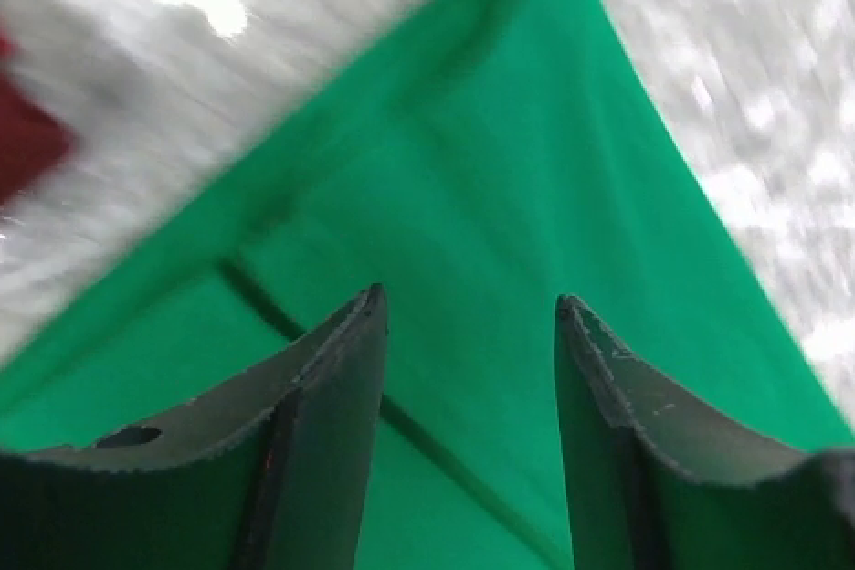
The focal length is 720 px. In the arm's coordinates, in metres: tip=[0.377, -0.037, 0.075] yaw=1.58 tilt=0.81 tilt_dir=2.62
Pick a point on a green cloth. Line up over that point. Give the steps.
Green cloth: pixel (486, 168)
Where the gripper would land: (377, 246)
Error right in the picture ≈ 0.033 m
Error up in the picture ≈ 0.020 m
Picture right, in the arm's axes = (cos(yaw), sin(yaw)) = (cos(1.58), sin(1.58)) = (-0.009, 1.000)
Picture up, in the arm's axes = (-sin(yaw), cos(yaw)) = (-1.000, -0.009)
Move = error right × picture right + error up × picture up = 0.033 × (-0.009, 1.000) + 0.020 × (-1.000, -0.009) = (-0.020, 0.033) m
New position = tip + move = (0.377, -0.037) + (-0.020, 0.033) = (0.357, -0.004) m
Length of the move = √((-0.020)² + 0.033²) = 0.039 m
Lined up before moving (within 0.02 m)? 0.039 ≥ 0.02, so no
